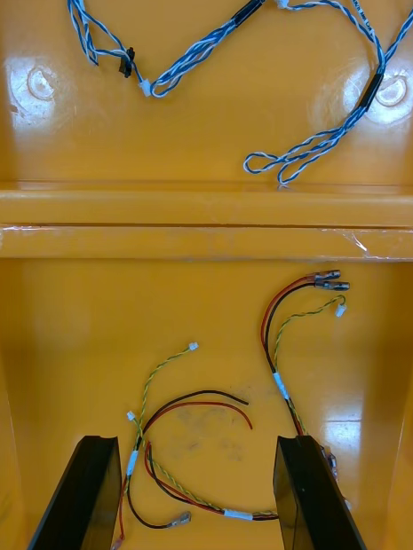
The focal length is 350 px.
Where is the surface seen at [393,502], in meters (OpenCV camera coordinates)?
(0.151, 0.184, 0.282)

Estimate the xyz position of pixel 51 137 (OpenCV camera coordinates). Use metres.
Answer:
(-0.095, -0.084, 0.210)

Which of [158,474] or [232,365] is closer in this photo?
[232,365]

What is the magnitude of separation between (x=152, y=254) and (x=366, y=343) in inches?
6.86

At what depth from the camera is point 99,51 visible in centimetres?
19.7

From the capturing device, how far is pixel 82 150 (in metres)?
0.213

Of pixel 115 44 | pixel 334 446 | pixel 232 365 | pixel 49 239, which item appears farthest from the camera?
pixel 334 446

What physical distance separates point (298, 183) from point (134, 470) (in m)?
0.246

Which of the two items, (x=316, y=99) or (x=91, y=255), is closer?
(x=91, y=255)

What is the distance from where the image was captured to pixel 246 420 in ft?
0.867

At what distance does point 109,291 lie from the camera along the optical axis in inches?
9.29

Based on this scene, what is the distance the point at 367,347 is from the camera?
0.252m

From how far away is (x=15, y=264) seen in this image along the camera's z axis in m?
0.230

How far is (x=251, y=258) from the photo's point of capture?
0.169 m

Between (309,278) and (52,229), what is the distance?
16.2cm

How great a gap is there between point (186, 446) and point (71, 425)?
89 millimetres

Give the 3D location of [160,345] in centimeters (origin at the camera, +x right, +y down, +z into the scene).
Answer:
(-3.3, 5.0, 24.7)

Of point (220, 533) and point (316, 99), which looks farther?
point (220, 533)

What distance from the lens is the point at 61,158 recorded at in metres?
0.214

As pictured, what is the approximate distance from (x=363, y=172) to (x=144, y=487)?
283 millimetres

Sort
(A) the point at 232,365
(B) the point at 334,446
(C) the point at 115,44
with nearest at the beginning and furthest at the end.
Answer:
1. (C) the point at 115,44
2. (A) the point at 232,365
3. (B) the point at 334,446

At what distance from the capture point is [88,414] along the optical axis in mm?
259

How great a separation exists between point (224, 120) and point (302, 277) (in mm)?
112
